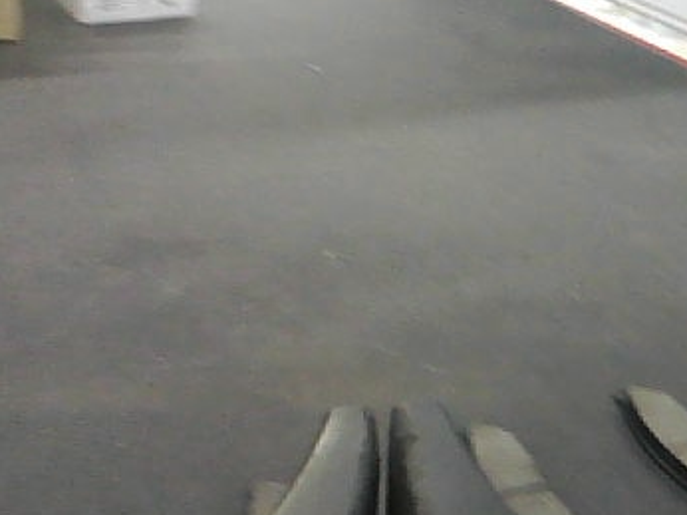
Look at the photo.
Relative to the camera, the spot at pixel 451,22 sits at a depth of 128.6 cm.
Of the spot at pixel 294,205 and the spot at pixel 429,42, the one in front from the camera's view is the spot at pixel 294,205.
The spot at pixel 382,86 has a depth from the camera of 104.9 cm.
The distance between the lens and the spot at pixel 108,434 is 53.0 cm.
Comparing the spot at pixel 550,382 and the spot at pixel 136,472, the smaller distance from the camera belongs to the spot at pixel 136,472.
